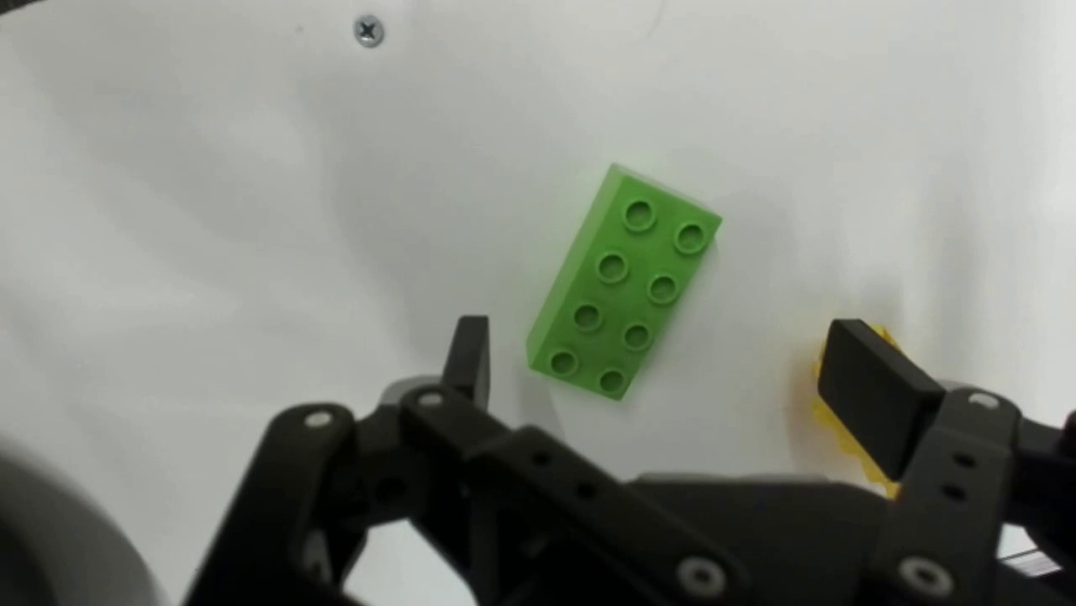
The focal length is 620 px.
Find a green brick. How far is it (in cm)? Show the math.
Pixel: (622, 287)
Opposite edges: (571, 385), (668, 191)
Size in pixels = sqrt((668 - 571)**2 + (385 - 191)**2) = 217 px
Actual size ~ 6.5 cm
Depth = focal length * actual size / size in pixels = 620 * 6.5 / 217 = 18.6 cm
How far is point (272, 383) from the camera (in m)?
0.206
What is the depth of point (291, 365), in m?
0.203
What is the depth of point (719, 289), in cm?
20.2
